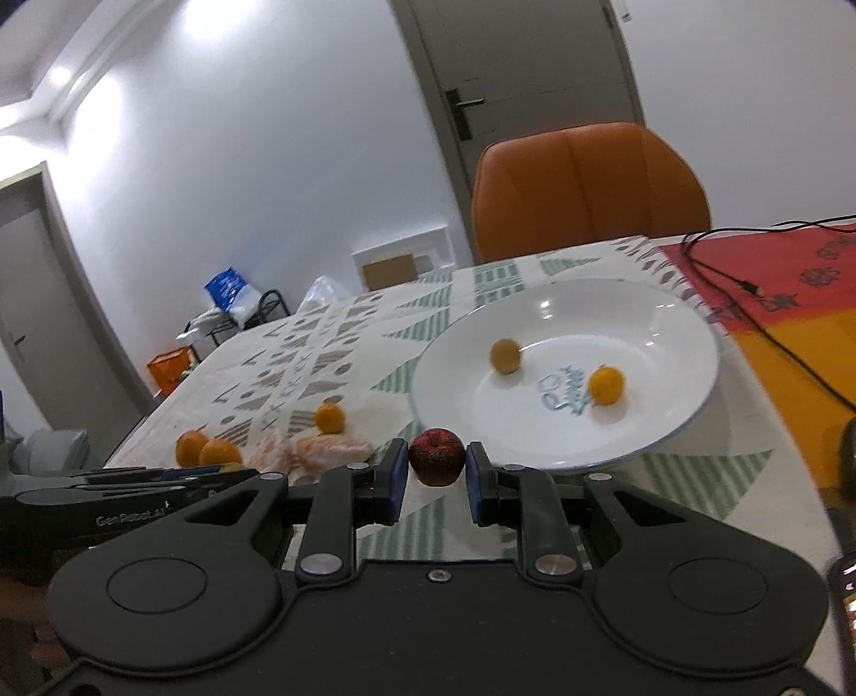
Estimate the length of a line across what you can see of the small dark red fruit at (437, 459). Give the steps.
Real size ≈ 2.0 cm
Opposite edges: (437, 428), (437, 486)
Apparent size = 486 − 428 = 58 px
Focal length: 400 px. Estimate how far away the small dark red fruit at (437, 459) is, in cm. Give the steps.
Distance = focal length × real size ÷ apparent size = 400 × 2.0 ÷ 58 = 13.8 cm
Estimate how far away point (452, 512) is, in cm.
21.0
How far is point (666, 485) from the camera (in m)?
0.178
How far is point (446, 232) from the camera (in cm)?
167.0
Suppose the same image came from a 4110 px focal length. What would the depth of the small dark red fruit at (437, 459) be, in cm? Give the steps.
Distance = focal length × real size ÷ apparent size = 4110 × 2.0 ÷ 58 = 141.7 cm
